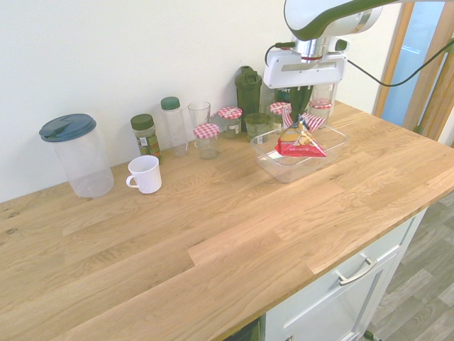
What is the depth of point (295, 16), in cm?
46.6
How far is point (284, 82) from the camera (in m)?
0.65
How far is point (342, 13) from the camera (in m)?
0.41
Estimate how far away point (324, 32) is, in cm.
47.4
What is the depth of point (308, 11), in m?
0.45
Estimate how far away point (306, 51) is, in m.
0.60
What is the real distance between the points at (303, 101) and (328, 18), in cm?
27.8
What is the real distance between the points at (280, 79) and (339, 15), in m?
0.23
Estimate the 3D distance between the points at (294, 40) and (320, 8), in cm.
17.4
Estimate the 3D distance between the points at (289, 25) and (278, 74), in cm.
14.8
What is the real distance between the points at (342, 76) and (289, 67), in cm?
14.6
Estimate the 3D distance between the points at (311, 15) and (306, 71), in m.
0.20
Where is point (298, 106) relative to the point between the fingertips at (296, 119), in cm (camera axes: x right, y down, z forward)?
-0.4, -2.7, -3.6
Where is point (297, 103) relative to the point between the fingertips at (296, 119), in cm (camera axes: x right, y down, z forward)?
-0.7, -3.3, -4.2
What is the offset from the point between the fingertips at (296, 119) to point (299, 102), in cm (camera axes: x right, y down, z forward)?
-0.3, -3.5, -4.2
